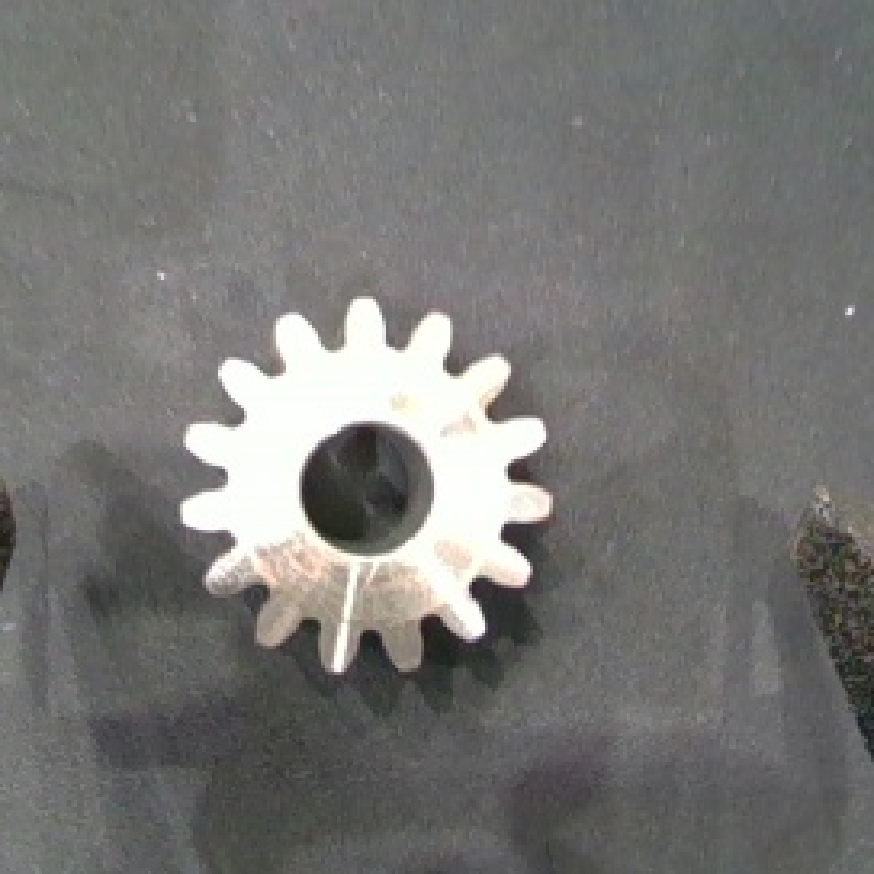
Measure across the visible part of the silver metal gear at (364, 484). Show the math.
Actual size ~ 3.7 cm
Opposite edges: (356, 300), (371, 627)
Apparent size = sqrt((371 - 356)**2 + (627 - 300)**2) = 327 px
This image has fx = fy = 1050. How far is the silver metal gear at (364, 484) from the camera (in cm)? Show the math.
Depth = focal length * actual size / apparent size = 1050 * 3.7 / 327 = 11.9 cm
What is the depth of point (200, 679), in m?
0.145
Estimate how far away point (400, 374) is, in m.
0.116
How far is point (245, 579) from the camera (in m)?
0.118
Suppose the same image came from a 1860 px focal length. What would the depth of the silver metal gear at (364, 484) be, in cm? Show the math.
Depth = focal length * actual size / apparent size = 1860 * 3.7 / 327 = 21.0 cm
